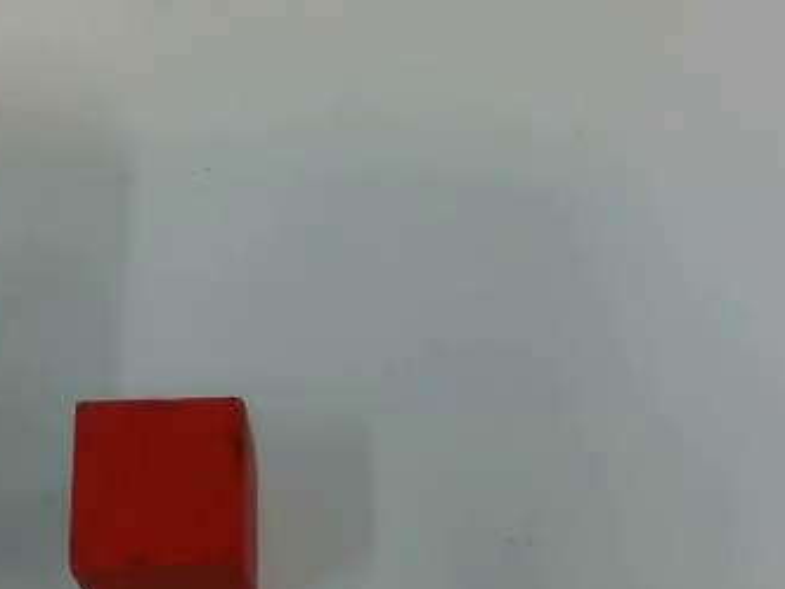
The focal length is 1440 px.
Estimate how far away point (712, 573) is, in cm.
42.5
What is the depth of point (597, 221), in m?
0.475
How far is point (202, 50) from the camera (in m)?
0.512
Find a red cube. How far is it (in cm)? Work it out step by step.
Location: (166, 505)
Edges: (72, 508), (256, 508)
Span in the image = 256 − 72 = 184 px
True span ≈ 5.0 cm
Distance = focal length × true span ÷ span in the image = 1440 × 5.0 ÷ 184 = 39.1 cm
